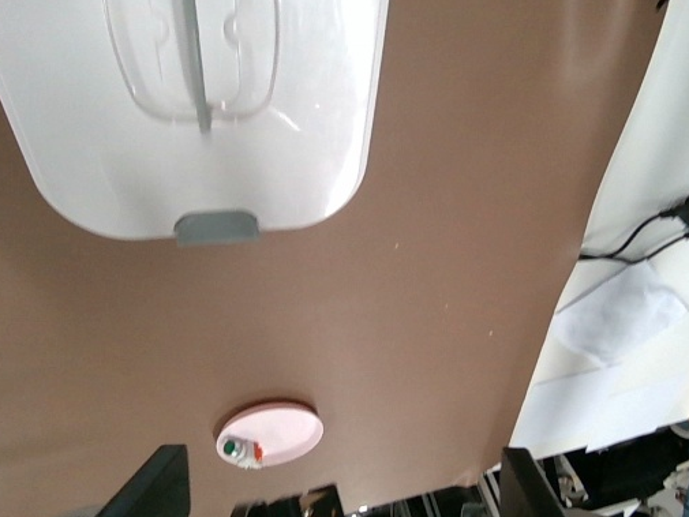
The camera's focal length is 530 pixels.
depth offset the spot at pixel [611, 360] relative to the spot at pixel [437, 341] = 17.3 cm.
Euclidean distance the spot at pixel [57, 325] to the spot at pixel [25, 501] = 45.2 cm.
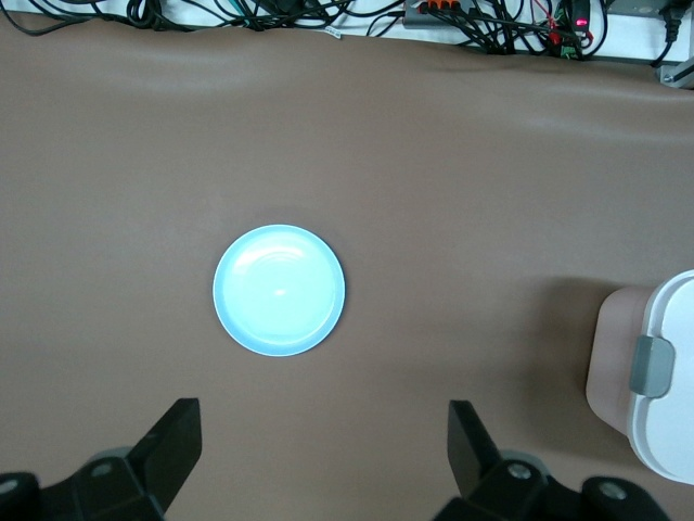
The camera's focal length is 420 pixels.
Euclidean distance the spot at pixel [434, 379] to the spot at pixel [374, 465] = 15.0 cm.
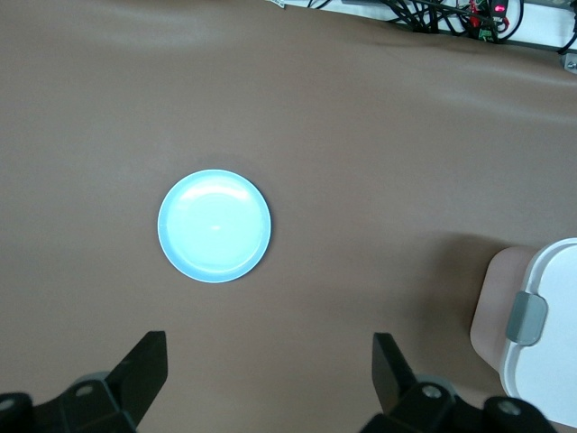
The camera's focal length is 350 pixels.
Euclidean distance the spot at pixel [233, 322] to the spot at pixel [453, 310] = 37.5 cm.
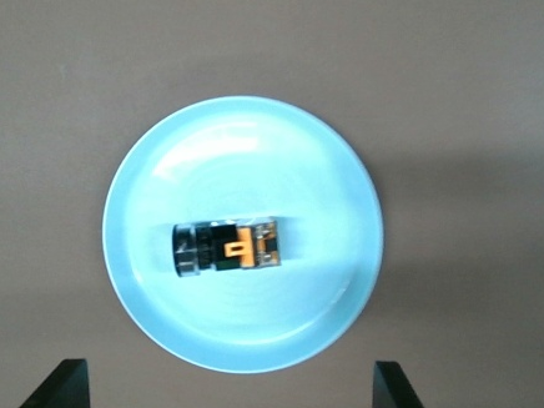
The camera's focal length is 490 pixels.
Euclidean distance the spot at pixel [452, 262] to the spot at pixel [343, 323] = 8.5 cm.
